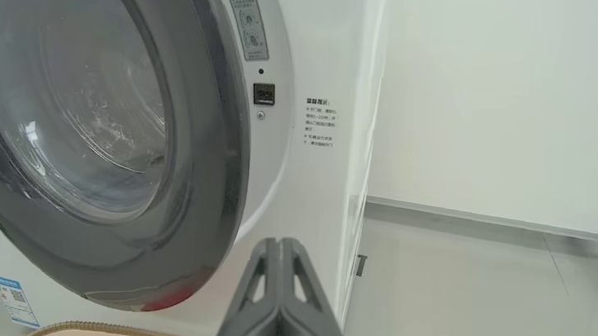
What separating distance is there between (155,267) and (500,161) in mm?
800

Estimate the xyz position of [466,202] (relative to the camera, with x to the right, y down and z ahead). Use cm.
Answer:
(39.6, 8.5, 99.0)

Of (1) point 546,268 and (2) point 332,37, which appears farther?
(1) point 546,268

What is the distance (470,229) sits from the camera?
106.1cm

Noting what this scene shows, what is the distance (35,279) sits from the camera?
1.872 ft

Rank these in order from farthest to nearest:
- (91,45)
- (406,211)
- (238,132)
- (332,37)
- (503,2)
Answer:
(406,211)
(503,2)
(91,45)
(332,37)
(238,132)

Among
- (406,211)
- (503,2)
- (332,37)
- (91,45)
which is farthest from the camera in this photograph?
(406,211)

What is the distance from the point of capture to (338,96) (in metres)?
0.363

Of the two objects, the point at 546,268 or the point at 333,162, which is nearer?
the point at 333,162

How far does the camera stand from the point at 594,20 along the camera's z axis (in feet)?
2.544

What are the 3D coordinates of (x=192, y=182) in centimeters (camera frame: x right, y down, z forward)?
(-8.9, 1.2, 33.2)

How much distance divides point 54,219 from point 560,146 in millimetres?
942

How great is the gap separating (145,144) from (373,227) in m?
0.702

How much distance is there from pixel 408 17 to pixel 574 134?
16.12 inches

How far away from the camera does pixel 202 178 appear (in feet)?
1.059

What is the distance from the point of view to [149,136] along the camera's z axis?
1.570ft

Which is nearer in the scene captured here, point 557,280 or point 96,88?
point 96,88

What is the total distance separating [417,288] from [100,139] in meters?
0.669

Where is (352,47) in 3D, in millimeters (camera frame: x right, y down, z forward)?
(43, -97, 345)

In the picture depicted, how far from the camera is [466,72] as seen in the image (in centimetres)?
86.9

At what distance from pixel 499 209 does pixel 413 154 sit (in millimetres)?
238

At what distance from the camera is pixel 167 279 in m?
0.390

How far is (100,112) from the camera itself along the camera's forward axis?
486 mm
